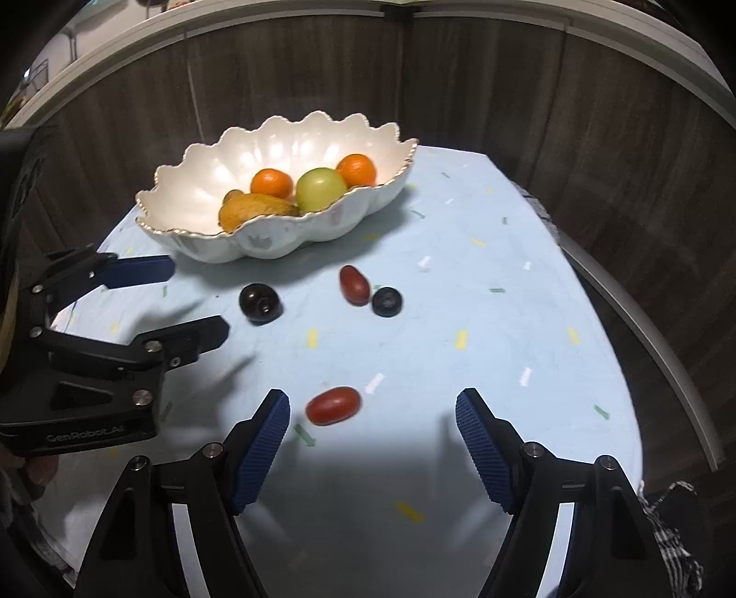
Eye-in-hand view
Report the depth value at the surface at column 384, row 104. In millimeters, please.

The surface at column 384, row 104 sits 523 millimeters from the camera.

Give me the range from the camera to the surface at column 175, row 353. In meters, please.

The camera sees the surface at column 175, row 353 at a depth of 0.10 meters.

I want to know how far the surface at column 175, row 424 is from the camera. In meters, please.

Along the camera's viewing axis, the surface at column 175, row 424 is 0.14 meters out.

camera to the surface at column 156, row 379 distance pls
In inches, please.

In this image, the depth of the surface at column 156, row 379 is roughly 3 inches.

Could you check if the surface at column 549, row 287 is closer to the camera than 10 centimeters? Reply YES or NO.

NO

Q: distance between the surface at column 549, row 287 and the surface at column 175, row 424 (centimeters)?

The vector from the surface at column 549, row 287 to the surface at column 175, row 424 has a length of 30 centimeters.

